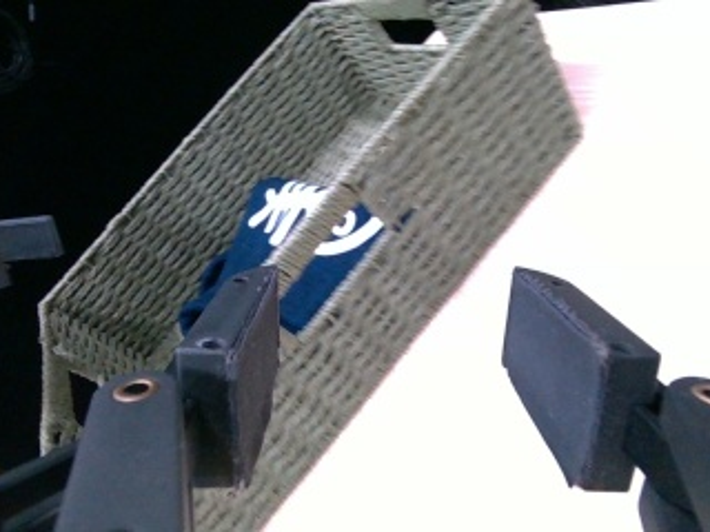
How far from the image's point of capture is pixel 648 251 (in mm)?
264

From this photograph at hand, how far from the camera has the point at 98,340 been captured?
1.445ft

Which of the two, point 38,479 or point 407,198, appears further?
point 407,198

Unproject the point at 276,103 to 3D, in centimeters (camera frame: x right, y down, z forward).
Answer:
(-7.8, -16.1, 47.5)

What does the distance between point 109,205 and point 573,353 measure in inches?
40.55

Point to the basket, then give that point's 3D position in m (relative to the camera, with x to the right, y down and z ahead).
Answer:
[409,142], at (0.029, -0.067, 0.264)

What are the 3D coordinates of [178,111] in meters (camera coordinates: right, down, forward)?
(-0.353, -0.309, 0.955)

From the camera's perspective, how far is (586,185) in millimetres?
312

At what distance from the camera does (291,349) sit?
269 millimetres

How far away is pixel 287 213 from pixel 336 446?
7.18 inches

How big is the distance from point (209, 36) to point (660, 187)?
0.905 metres

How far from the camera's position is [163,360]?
0.473 metres

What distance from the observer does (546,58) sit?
0.295 m

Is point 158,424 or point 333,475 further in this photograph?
point 333,475

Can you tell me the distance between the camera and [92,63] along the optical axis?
858 mm

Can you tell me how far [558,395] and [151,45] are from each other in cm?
101.6

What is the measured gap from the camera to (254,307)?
0.083m

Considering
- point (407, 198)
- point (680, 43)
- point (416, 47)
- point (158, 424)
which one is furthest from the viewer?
point (416, 47)
